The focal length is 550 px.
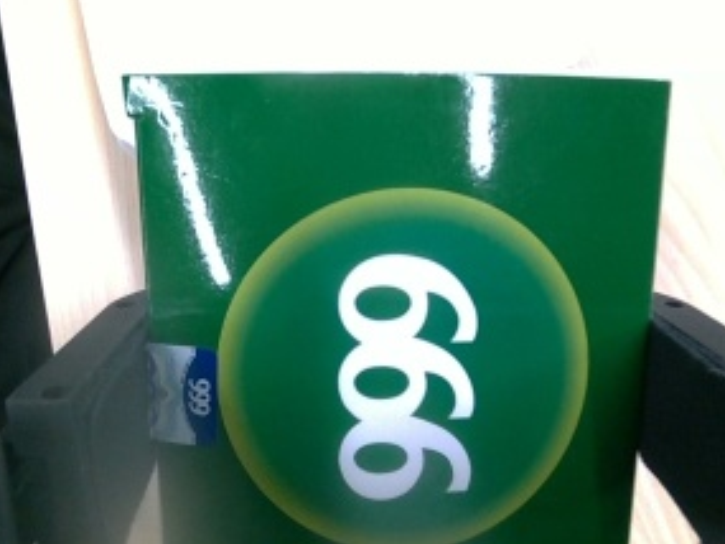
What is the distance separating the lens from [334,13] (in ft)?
1.126

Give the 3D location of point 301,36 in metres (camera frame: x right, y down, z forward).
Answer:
(-0.038, -0.143, 0.338)

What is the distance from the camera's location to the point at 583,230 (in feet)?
0.264

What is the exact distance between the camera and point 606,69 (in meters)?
0.347

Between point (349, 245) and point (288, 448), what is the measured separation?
3.2 cm

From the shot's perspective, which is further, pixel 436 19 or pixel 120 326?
pixel 436 19

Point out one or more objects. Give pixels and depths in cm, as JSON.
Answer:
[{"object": "box", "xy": [398, 346], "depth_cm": 7.9}]

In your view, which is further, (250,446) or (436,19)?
(436,19)

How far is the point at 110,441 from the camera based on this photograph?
70mm

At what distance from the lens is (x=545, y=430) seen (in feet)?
0.272

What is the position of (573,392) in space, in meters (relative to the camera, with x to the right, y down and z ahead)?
(0.031, 0.018, 0.083)

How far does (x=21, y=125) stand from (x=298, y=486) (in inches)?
12.65

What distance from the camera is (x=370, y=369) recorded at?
0.080 meters

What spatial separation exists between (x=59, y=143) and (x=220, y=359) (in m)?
0.292

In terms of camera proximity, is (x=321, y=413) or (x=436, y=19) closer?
(x=321, y=413)

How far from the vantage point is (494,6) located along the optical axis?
1.155ft

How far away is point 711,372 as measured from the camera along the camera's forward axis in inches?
2.85

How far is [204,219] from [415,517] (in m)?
0.054
